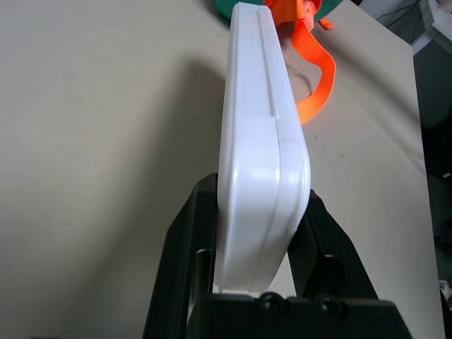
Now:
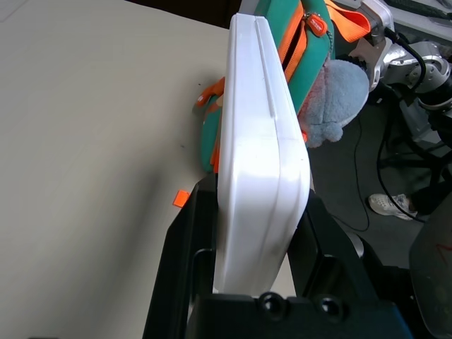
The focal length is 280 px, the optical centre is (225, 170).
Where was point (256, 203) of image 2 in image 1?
moved
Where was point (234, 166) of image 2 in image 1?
moved
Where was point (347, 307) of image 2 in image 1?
on the gripper
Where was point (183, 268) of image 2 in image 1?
on the gripper
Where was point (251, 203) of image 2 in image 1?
moved
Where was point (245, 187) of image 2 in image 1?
moved
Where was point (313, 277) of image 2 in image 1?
on the gripper
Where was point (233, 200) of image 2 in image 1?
moved
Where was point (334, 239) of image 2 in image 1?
on the gripper
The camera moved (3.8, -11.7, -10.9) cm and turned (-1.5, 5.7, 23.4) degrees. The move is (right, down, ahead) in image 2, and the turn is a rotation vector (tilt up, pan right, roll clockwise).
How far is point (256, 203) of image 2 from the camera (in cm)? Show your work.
Same point in image 1: it moved, so can't triangulate
Estimated depth ≈ 9.1 cm
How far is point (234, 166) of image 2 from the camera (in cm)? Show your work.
Same point in image 1: it moved, so can't triangulate
Estimated depth ≈ 8.9 cm
